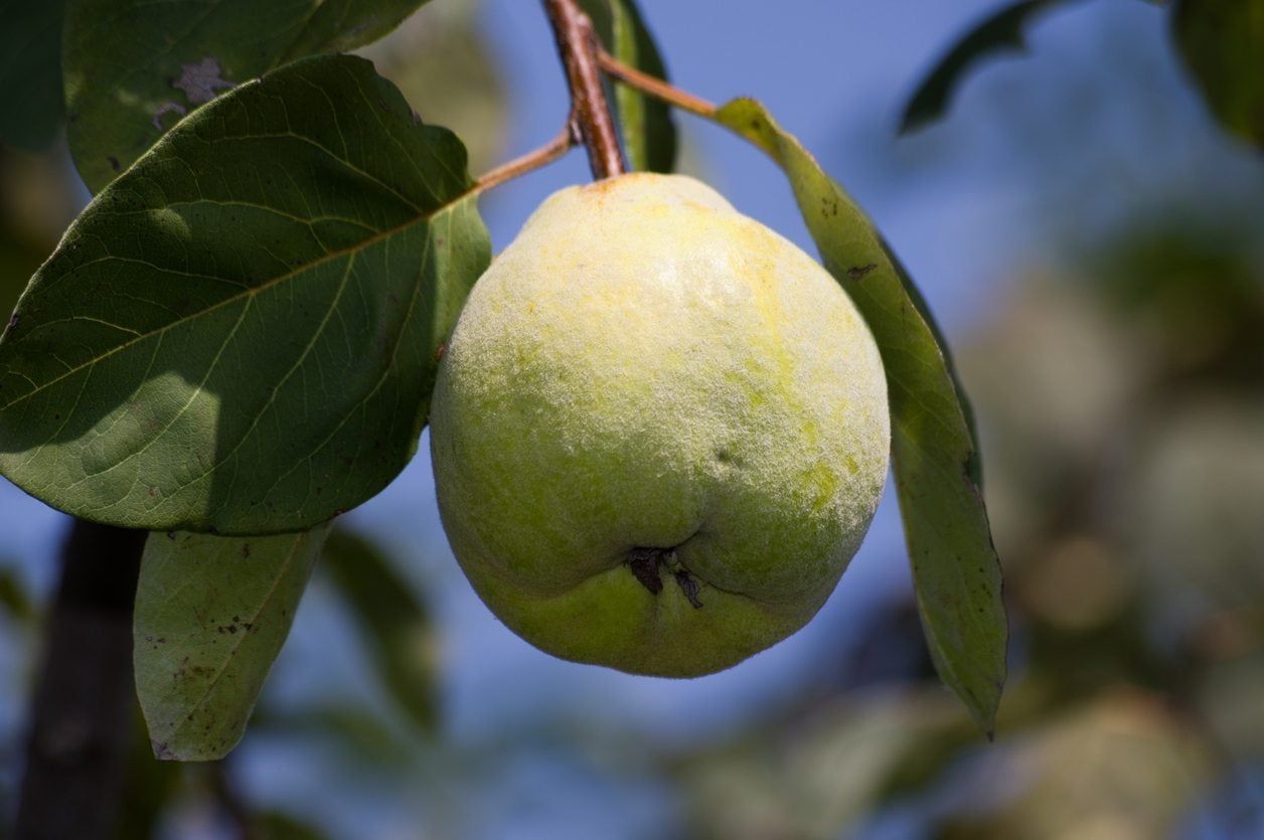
- Could you tell me how far apart the brown stem at pixel [653, 87] and the yellow-green fruit at pixel [657, 429] really are (cm)? Reply in plain English.
- As the crow flies, the brown stem at pixel [653, 87] to the yellow-green fruit at pixel [657, 429] is 9.0 centimeters.
- The yellow-green fruit less wide than 3 centimeters? (Y/N)
- N
- How broad is the brown stem at pixel [653, 87] (cm)? Reply in plain English.
- The brown stem at pixel [653, 87] measures 0.3 centimeters across.
- What's the overall length of the green leaf at pixel [913, 428] (cm)? Reply in plain English.
- The longest visible dimension of the green leaf at pixel [913, 428] is 10.9 centimeters.
